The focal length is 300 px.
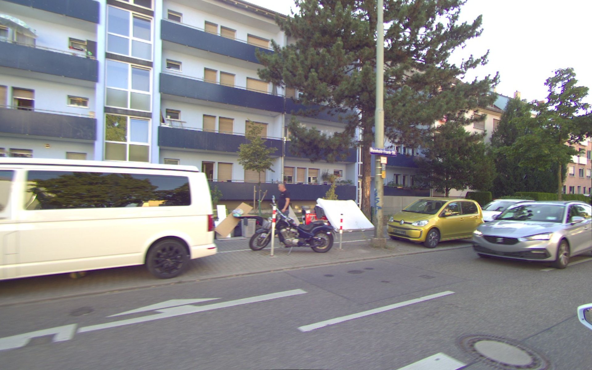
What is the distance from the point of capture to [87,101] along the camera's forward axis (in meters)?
15.5

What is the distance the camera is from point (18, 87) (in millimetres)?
14306

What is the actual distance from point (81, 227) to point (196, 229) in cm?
180

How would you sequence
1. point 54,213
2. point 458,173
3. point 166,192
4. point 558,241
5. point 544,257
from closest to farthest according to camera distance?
point 54,213, point 166,192, point 558,241, point 544,257, point 458,173

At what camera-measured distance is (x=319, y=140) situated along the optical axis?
12.5 meters

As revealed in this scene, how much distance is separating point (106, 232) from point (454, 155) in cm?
2250

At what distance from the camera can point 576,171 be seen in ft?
153

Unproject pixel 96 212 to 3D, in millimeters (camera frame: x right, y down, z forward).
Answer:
(-3260, 398, 4902)

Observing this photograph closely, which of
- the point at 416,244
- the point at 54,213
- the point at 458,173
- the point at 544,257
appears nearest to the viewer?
the point at 54,213

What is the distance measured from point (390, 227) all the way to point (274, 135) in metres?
12.4

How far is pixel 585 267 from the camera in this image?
20.8ft

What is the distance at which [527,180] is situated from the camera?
27315mm

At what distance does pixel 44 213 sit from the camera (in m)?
4.57

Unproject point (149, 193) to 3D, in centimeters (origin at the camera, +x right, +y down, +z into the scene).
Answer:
(-265, 10, 541)

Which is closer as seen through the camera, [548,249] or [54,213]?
[54,213]

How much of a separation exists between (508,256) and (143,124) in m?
19.1

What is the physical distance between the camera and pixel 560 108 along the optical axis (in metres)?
14.7

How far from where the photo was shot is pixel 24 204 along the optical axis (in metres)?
4.45

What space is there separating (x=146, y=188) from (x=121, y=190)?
15.4 inches

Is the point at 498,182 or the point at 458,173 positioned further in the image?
the point at 498,182

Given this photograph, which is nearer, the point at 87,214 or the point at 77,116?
the point at 87,214

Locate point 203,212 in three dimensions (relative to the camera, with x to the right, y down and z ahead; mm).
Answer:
(-1821, 473, 5868)

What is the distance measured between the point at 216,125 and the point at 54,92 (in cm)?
798
